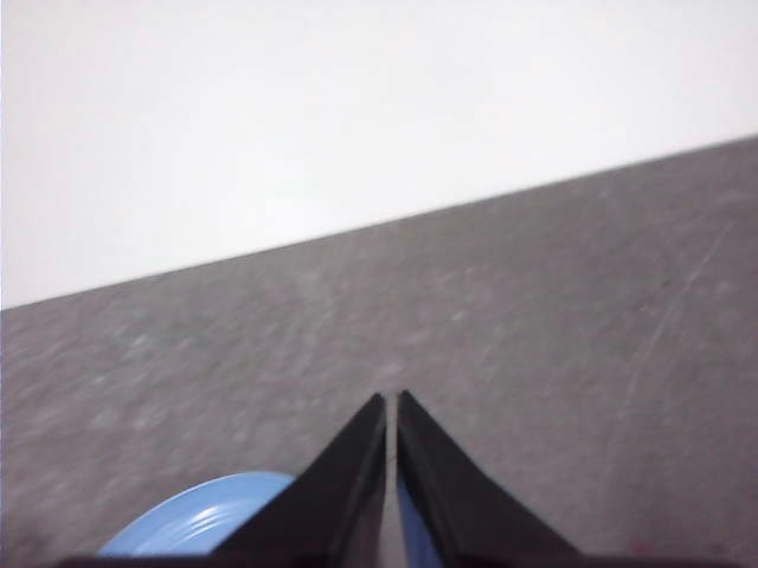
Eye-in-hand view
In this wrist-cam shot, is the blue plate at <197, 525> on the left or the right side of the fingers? left
